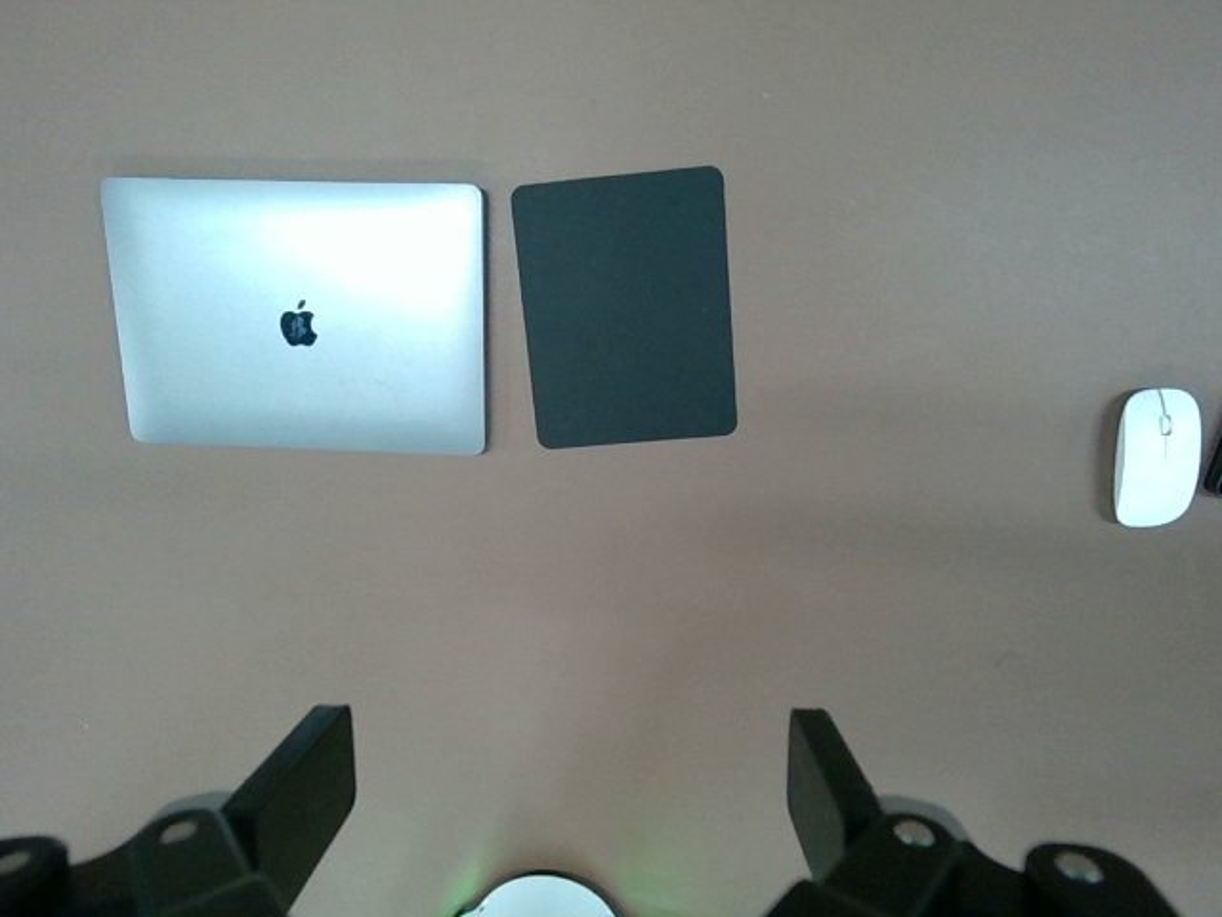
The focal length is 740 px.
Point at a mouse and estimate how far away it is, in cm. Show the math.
Pixel: (1159, 457)
Edge pixels: (1158, 388), (1158, 526)
Apparent size = 526 - 388 = 138 px
Actual size ≈ 11.1 cm
Distance from the camera = focal length · actual size / apparent size = 740 · 11.1 / 138 = 59.5 cm
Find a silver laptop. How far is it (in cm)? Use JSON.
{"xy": [296, 316], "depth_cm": 59.4}
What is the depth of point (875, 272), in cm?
57.3
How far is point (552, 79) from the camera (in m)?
0.553
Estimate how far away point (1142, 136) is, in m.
0.542
